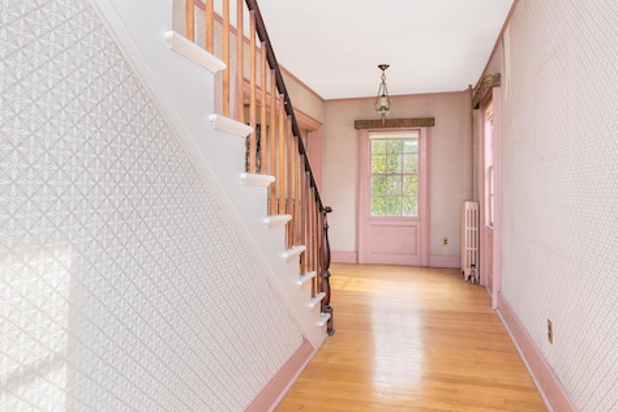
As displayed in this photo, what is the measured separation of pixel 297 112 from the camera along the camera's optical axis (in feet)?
18.1

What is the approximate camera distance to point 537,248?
244 cm

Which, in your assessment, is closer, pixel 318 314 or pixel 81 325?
pixel 81 325

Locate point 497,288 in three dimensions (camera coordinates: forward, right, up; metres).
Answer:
(3.74, 1.73, -0.76)

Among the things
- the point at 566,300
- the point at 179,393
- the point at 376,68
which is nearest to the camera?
the point at 179,393

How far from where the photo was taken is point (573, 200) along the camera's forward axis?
1836 mm

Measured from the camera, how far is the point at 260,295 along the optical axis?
197 centimetres

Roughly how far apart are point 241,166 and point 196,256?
1.53 feet

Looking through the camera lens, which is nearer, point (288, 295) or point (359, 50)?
point (288, 295)

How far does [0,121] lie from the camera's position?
0.84 meters

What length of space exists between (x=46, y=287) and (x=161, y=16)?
0.83m

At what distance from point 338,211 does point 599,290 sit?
16.6 feet

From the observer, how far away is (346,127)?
655cm

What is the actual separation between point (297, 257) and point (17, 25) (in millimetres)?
1720

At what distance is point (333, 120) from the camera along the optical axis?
260 inches

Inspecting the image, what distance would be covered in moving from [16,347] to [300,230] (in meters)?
1.84

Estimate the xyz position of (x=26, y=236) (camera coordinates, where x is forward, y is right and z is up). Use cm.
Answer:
(88, -57, -6)

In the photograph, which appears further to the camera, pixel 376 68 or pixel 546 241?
pixel 376 68

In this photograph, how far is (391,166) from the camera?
6414 millimetres

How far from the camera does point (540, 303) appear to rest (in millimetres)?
2351

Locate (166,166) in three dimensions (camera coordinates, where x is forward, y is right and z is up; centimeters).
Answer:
(133, -44, 12)

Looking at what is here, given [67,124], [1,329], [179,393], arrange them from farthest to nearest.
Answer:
[179,393]
[67,124]
[1,329]

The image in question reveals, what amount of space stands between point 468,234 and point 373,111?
7.76 ft
